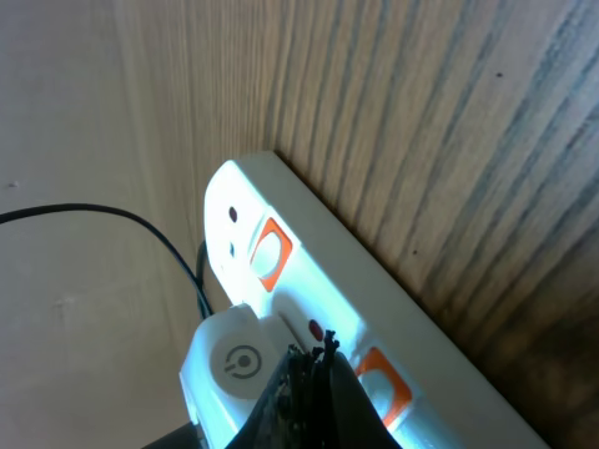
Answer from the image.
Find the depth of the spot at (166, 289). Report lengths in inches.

21.5

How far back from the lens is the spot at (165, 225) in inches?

16.5

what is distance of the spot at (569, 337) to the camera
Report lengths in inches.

3.0

